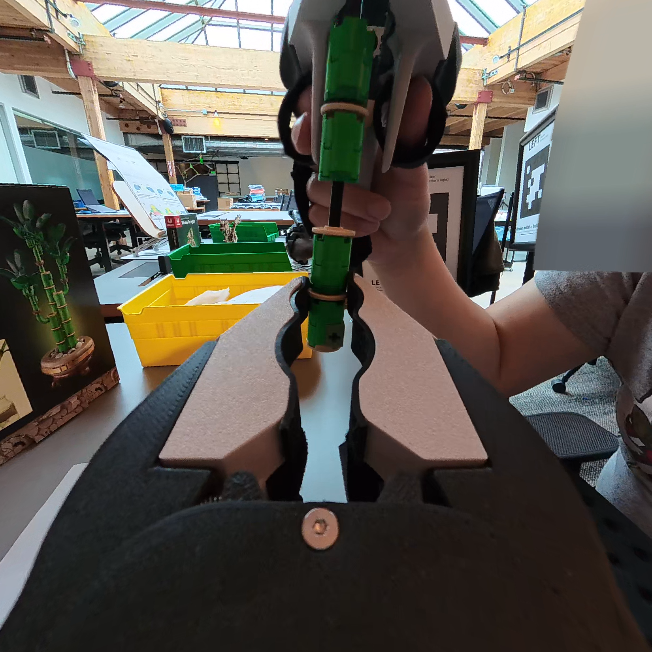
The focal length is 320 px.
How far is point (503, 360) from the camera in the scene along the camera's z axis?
35.7cm

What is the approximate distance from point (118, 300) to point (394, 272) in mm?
750

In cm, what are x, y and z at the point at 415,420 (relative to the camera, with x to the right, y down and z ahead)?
(2.0, 2.1, 7.2)

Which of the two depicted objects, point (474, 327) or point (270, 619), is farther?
point (474, 327)

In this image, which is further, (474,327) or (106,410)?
(106,410)

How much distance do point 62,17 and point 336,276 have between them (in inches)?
274.31

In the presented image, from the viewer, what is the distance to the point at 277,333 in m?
0.098

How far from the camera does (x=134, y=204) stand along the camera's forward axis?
1147 mm

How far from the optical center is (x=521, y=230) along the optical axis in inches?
33.63

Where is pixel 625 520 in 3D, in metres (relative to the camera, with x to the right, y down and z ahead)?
(0.229, 0.147, 0.248)

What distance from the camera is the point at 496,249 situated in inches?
47.95

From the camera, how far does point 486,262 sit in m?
1.236

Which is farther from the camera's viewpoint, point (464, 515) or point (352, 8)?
point (352, 8)

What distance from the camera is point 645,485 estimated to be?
30.3 cm

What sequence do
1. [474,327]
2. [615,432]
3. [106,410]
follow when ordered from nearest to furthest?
[474,327]
[106,410]
[615,432]

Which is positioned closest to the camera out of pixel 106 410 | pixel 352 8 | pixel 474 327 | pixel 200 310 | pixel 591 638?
pixel 591 638

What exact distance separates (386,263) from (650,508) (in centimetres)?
32.5

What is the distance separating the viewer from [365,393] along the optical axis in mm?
79

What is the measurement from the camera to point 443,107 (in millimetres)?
139

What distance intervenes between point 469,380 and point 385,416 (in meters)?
0.025

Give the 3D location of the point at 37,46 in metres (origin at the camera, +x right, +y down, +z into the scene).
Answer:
(-4.275, -4.173, 4.552)

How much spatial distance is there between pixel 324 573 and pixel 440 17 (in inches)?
5.93
